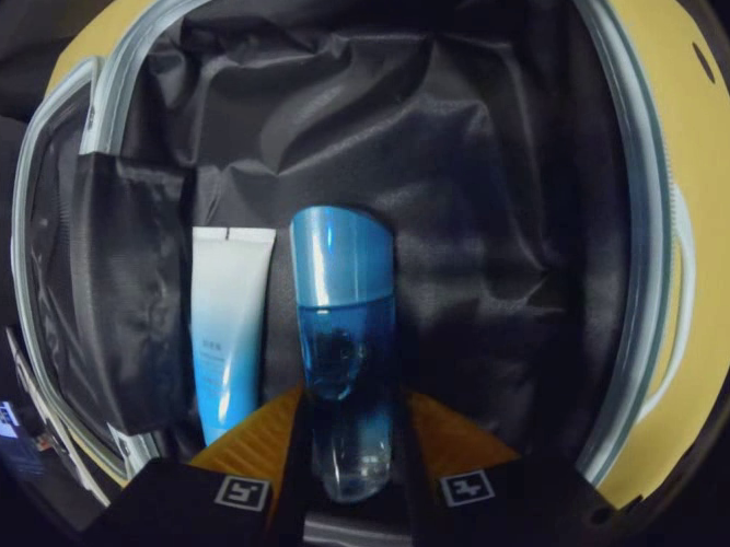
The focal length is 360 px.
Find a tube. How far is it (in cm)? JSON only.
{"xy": [244, 294], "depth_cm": 16.3}
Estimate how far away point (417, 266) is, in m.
0.146
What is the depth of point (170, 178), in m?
0.174
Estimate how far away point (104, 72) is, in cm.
15.7
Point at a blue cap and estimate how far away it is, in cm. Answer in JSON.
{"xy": [342, 242], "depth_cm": 12.8}
